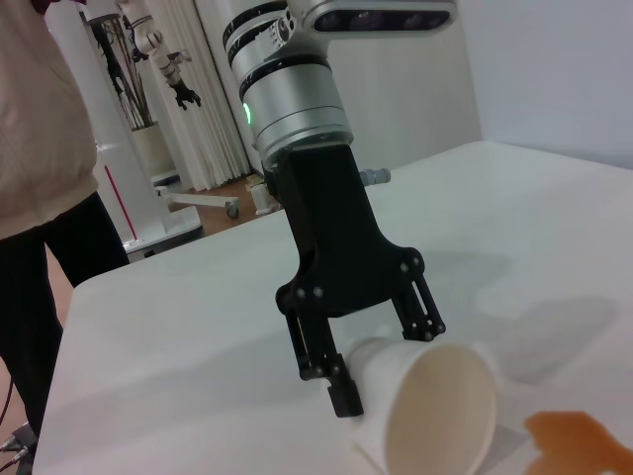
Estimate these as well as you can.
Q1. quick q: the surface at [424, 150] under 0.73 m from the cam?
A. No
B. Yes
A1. A. No

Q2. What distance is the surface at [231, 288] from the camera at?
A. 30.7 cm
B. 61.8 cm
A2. B. 61.8 cm

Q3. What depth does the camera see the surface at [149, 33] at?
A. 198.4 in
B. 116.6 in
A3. B. 116.6 in

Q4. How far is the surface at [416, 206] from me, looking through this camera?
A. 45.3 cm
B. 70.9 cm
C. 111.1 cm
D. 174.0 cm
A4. B. 70.9 cm

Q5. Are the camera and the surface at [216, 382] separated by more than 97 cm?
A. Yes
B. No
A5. B. No

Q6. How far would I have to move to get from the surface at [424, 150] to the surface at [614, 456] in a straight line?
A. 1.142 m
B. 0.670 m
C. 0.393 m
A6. A. 1.142 m

